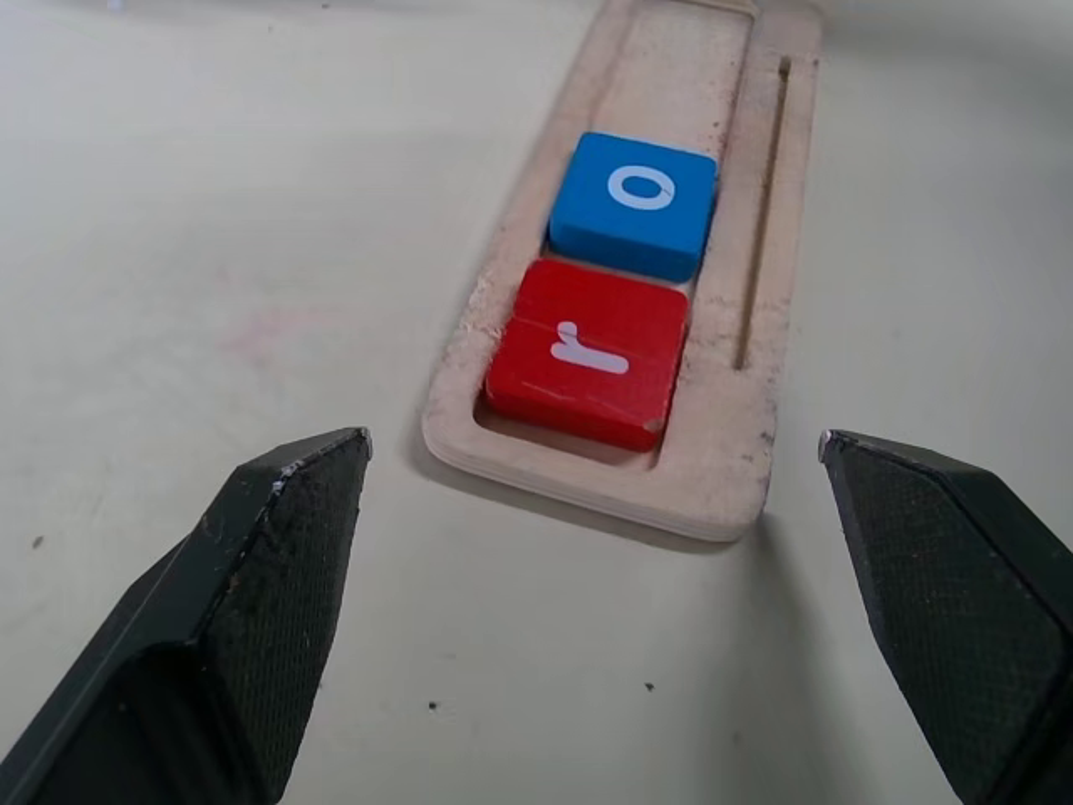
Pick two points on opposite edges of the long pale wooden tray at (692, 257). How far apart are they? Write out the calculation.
Physical size ≈ 6.1 cm
Edges: (507, 211), (792, 282)
Size in pixels = sqrt((792 - 507)^2 + (282 - 211)^2) = 294 px
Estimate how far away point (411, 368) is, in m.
0.128
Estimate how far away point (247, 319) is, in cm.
13.3
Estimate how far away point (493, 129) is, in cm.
16.5
